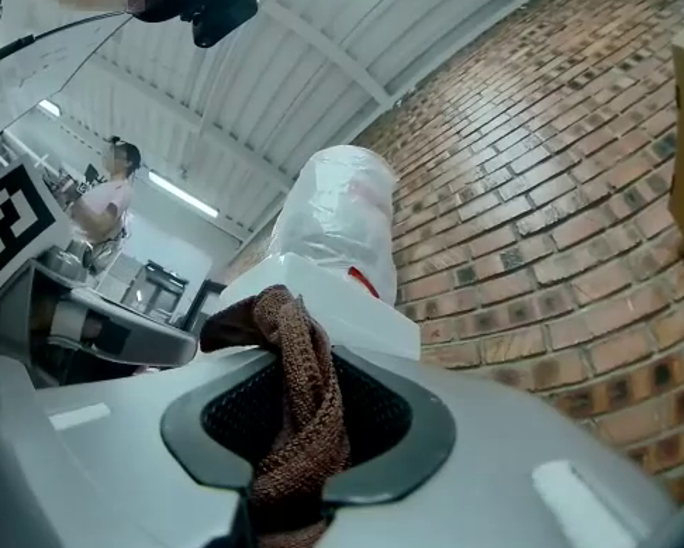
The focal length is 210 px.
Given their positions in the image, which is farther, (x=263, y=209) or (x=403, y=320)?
(x=263, y=209)

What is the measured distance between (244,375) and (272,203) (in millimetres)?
3149

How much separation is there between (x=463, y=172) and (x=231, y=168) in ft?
9.155

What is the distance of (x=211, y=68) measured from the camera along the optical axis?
1.256 m

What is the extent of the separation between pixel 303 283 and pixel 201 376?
0.519ft

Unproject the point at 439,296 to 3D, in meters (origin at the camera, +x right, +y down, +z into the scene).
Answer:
(0.245, 0.060, 0.523)

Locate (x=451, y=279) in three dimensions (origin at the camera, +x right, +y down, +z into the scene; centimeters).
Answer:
(27.4, 1.9, 51.8)

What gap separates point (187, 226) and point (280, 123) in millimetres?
2725

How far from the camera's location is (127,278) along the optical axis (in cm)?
273.0

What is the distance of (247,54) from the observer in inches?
47.77

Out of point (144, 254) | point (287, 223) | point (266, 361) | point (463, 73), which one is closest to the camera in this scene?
point (266, 361)

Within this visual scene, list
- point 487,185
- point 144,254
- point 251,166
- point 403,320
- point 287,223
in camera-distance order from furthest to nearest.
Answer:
point 144,254, point 251,166, point 487,185, point 287,223, point 403,320

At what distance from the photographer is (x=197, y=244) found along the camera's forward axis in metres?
3.386

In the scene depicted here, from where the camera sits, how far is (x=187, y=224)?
3.235m

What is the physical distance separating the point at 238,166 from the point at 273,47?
5.040ft

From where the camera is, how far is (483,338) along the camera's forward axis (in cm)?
40.5

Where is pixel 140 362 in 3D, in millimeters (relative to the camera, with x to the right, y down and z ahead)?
(-131, 66, 102)

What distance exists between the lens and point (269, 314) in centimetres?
10.1

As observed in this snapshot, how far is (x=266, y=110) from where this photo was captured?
5.744ft

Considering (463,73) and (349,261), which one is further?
(463,73)

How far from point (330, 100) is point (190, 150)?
1.978 metres

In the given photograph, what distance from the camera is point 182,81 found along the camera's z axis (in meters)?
1.306

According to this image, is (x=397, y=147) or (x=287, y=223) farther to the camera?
(x=397, y=147)
